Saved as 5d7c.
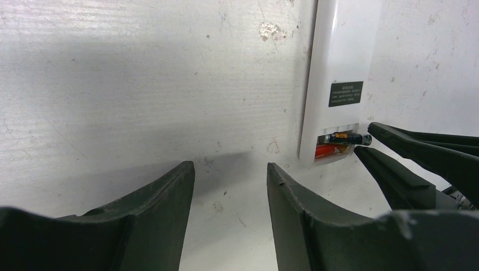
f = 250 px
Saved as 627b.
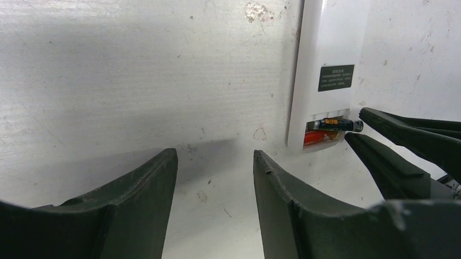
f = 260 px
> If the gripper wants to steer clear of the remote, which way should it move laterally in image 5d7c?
Left.
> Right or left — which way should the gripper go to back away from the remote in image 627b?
Left.
